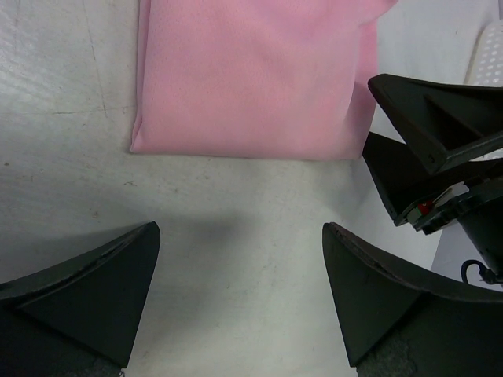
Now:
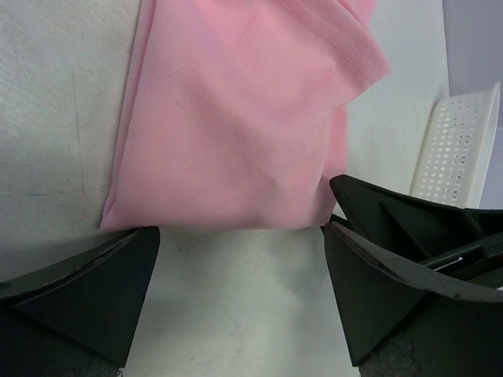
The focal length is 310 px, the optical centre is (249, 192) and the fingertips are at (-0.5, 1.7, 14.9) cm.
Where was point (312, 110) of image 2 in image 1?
[334, 25]
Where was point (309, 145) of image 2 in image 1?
[336, 65]
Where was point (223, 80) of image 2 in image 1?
out of view
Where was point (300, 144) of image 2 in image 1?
[326, 63]
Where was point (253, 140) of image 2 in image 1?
[274, 59]
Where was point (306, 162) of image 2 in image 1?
[331, 83]
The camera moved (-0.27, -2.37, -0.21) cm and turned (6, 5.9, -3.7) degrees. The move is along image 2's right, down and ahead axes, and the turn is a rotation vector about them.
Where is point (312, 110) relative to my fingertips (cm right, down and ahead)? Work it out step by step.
In image 1: (334, 25)
Lens distortion: small
With the camera's turn undone = (334, 25) rotated by (-6, -5.9, 3.7) degrees = (306, 72)
Parallax in y = 72 - 110 = -38 px
Pixels from centre = 72 - 192 = -120 px
Depth = (focal length * move down - pixels from centre * move ahead) / parallax = (310 * (-2.37) - (-120) * (-0.21)) / (-38) = (-734.7 - 25.2) / (-38) = -759.9 / (-38) = 20.0 cm
Right of the camera = (x - centre x) * depth / focal length = (312 - 249) * 20.0 / 310 = 4.1 cm
Down from the camera = (y - centre y) * depth / focal length = (110 - 192) * 20.0 / 310 = -5.3 cm
From the fingertips = (right, down, depth) - fingertips = (4.1, -5.3, 20.0) - (-0.5, 1.7, 14.9) = (4.6, -7.0, 5.1) cm
Between the fingers? no
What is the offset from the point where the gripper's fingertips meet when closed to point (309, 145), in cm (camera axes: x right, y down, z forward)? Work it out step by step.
In image 1: (336, 65)
Lens distortion: small
With the camera's turn undone = (336, 65) rotated by (-6, -5.9, 3.7) degrees = (306, 108)
Parallax in y = 108 - 145 = -37 px
Pixels from centre = 108 - 192 = -84 px
Depth = (focal length * move down - pixels from centre * move ahead) / parallax = (310 * (-2.37) - (-84) * (-0.21)) / (-37) = (-734.7 - 17.64) / (-37) = -752.34 / (-37) = 20.3 cm
Right of the camera = (x - centre x) * depth / focal length = (309 - 249) * 20.3 / 310 = 3.9 cm
Down from the camera = (y - centre y) * depth / focal length = (145 - 192) * 20.3 / 310 = -3.1 cm
From the fingertips = (right, down, depth) - fingertips = (3.9, -3.1, 20.3) - (-0.5, 1.7, 14.9) = (4.4, -4.8, 5.4) cm
Between the fingers? no
